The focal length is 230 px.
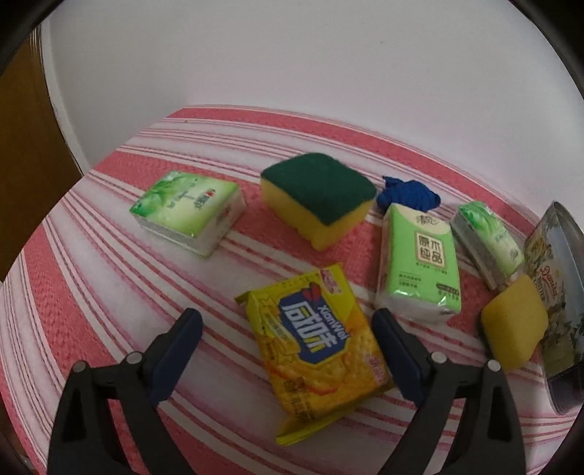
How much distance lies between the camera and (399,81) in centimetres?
20.5

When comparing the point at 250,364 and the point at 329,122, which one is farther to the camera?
the point at 329,122

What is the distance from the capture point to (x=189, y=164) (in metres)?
0.245

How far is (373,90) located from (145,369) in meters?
0.357

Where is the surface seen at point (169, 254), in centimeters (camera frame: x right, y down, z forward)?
(-9.6, 0.4, 16.4)

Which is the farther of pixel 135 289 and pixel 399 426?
pixel 135 289

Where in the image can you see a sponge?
(318, 196)

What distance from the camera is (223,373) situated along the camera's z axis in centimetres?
11.3

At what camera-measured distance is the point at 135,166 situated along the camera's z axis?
0.829ft

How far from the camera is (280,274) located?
153 mm

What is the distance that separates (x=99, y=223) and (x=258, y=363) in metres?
0.232

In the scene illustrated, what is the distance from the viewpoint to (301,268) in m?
0.156

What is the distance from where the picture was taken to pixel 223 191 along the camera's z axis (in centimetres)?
16.0

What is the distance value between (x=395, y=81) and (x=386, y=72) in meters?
0.016

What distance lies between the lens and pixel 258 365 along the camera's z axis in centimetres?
11.7

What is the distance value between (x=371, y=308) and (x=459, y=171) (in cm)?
26.2

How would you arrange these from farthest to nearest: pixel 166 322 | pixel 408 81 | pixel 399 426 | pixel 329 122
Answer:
pixel 329 122, pixel 408 81, pixel 166 322, pixel 399 426

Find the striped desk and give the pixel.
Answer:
(91, 256)

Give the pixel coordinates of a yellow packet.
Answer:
(319, 351)

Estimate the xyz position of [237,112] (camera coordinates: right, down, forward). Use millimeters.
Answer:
(-89, -239, 334)
